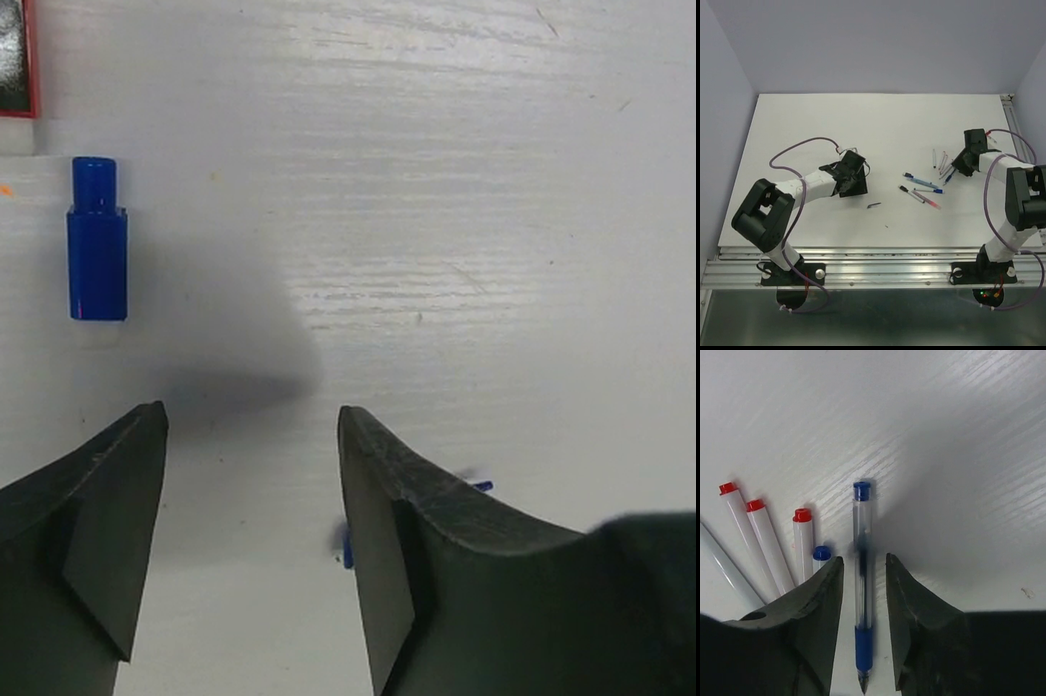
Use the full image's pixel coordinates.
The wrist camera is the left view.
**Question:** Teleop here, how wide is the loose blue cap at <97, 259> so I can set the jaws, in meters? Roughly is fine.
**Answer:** Approx. 0.01 meters.

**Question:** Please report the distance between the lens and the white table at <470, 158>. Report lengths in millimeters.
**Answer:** Approx. 145 millimeters.

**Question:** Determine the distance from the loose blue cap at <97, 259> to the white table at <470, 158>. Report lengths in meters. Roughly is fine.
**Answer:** Approx. 0.09 meters.

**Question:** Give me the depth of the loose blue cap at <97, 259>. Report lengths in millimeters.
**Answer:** Approx. 123 millimeters.

